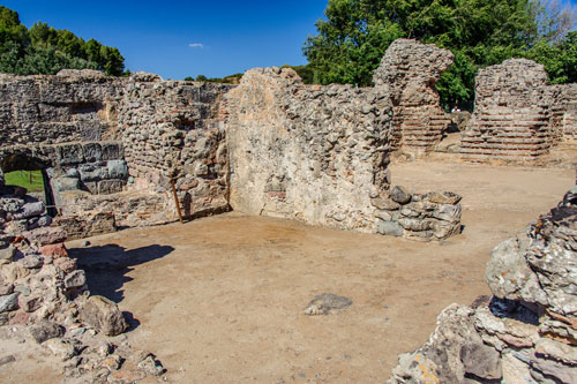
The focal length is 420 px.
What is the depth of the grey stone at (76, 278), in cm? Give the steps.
Edge pixels: (63, 279), (86, 279)
True size ≈ 20.3 cm
Size in pixels = 86 - 63 = 23 px
Distance = focal length * true size / size in pixels = 420 * 20.3 / 23 = 370.7 cm
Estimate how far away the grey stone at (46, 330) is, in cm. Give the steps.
Edge pixels: (30, 335), (62, 325)
True size ≈ 26.3 cm
Size in pixels = sqrt((62 - 30)^2 + (335 - 325)^2) = 34 px
Distance = focal length * true size / size in pixels = 420 * 26.3 / 34 = 324.9 cm
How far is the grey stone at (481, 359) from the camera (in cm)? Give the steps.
Edge pixels: (461, 361), (500, 361)
True size ≈ 18.6 cm
Size in pixels = 500 - 461 = 39 px
Distance = focal length * true size / size in pixels = 420 * 18.6 / 39 = 200.3 cm
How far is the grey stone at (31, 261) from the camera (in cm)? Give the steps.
Edge pixels: (20, 261), (43, 259)
True size ≈ 21.3 cm
Size in pixels = sqrt((43 - 20)^2 + (261 - 259)^2) = 23 px
Distance = focal length * true size / size in pixels = 420 * 21.3 / 23 = 389.0 cm
